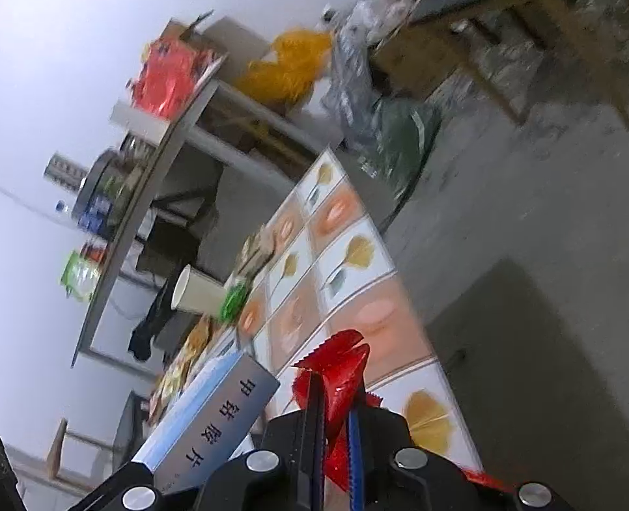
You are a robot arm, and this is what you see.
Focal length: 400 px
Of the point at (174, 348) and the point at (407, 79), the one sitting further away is the point at (174, 348).
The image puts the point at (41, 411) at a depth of 1.63 metres.
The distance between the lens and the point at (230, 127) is 1.91 metres.
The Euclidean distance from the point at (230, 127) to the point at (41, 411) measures 1.77 metres.
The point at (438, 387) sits 0.25 metres from the camera.
